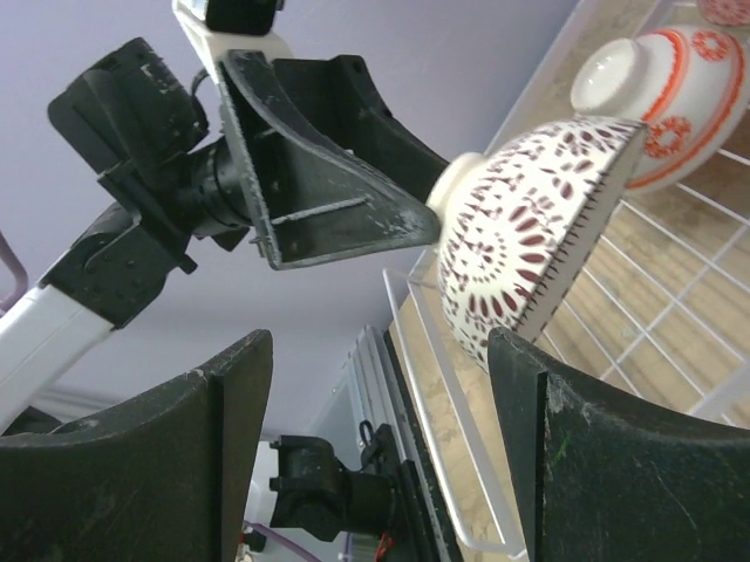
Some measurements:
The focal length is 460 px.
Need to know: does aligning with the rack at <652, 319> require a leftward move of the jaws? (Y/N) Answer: N
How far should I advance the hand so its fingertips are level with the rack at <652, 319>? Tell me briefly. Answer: 10.3 cm from the fingertips.
